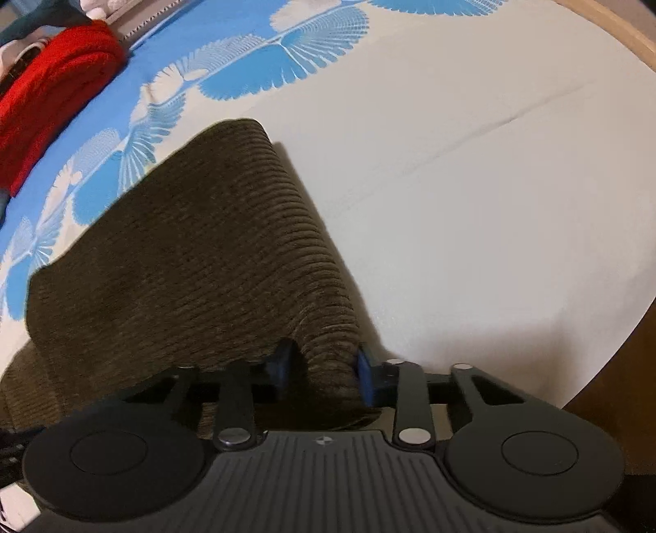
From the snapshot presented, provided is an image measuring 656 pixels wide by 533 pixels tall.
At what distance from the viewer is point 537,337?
158 mm

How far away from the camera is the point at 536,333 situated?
15.9 cm

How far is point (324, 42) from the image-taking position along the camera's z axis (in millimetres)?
313

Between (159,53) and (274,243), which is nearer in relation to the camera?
(274,243)

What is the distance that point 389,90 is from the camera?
254 mm

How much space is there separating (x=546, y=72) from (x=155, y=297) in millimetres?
422

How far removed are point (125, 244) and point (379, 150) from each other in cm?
20.5

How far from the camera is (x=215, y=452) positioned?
5.5cm

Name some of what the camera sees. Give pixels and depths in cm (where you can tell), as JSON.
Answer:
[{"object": "pants", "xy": [184, 267], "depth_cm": 16.4}, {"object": "bed", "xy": [471, 184], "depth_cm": 20.3}, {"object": "red cloth", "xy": [53, 94]}]

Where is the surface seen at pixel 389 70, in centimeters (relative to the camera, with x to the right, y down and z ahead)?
(6.5, -21.7, 26.4)

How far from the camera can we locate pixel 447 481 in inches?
1.81

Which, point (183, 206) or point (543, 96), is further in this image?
point (543, 96)

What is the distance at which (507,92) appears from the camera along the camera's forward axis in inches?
8.66

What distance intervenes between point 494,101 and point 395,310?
0.218 meters

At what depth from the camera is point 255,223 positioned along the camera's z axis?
0.164 meters

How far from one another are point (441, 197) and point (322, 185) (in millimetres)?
92

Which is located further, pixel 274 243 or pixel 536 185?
pixel 536 185

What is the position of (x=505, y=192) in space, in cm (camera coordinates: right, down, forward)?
(13.2, -6.2, 19.4)
